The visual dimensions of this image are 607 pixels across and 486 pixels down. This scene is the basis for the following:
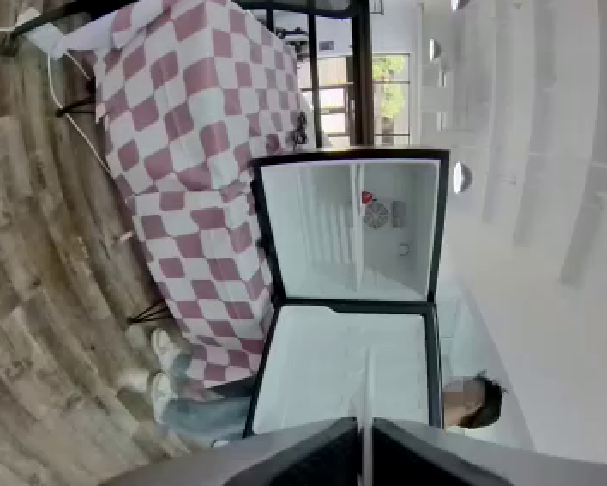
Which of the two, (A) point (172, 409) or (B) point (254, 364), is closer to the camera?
(B) point (254, 364)

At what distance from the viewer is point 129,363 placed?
1.020m

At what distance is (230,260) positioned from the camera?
64.1 centimetres

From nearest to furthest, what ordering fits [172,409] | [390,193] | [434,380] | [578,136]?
1. [434,380]
2. [390,193]
3. [172,409]
4. [578,136]

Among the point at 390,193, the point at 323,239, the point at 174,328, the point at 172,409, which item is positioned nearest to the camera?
the point at 390,193

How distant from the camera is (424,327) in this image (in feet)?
1.849

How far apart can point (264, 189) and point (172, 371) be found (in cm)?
111.6

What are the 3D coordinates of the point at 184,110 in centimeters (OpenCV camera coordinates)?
(-26.0, -28.5, 54.3)

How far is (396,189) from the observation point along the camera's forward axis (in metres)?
0.743

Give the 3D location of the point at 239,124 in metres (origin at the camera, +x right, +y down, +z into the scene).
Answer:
(-0.158, -0.283, 0.624)

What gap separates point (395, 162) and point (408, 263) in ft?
1.279

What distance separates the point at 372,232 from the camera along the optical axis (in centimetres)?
81.4

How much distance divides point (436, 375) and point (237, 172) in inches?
25.48

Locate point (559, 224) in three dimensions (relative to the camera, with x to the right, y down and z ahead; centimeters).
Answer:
(271.4, -35.2, 199.2)

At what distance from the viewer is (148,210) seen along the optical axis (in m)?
0.660

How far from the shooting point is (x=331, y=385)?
1.728 ft

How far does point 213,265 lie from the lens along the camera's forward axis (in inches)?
26.13

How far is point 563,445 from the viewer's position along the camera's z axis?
2.700 ft

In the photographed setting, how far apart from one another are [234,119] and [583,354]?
114.61 inches

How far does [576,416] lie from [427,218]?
210.3cm

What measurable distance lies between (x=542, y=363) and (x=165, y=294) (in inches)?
102.18

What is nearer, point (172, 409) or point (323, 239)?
point (323, 239)
